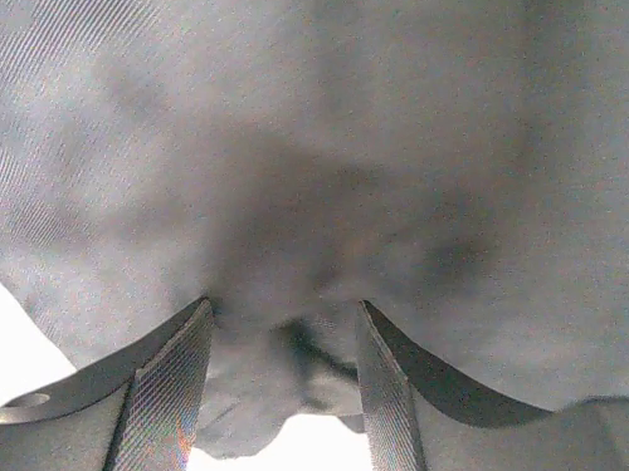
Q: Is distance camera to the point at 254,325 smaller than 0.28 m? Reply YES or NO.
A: YES.
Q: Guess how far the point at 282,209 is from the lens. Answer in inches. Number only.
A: 5.5
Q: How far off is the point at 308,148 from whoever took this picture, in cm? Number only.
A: 12.6
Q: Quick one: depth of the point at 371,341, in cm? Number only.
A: 11.5
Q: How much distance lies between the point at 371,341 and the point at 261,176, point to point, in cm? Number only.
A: 5.3
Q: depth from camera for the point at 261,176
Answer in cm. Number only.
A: 13.4
